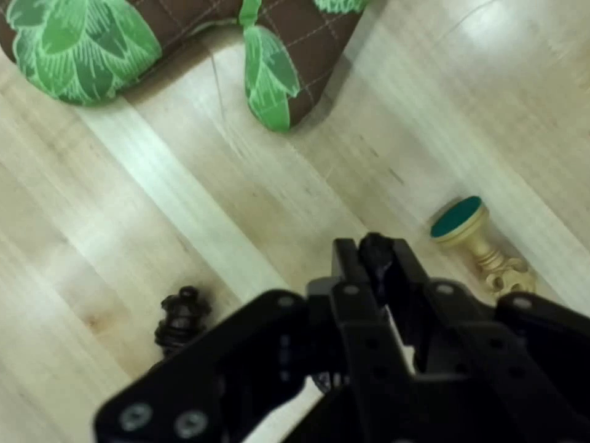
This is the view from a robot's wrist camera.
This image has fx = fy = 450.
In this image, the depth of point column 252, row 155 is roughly 25.1 cm.
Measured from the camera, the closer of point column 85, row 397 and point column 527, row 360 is point column 527, row 360.
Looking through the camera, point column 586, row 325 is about 11.2 cm away.
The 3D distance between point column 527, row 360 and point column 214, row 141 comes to 19.9 cm.
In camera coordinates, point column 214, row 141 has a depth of 25.3 cm.
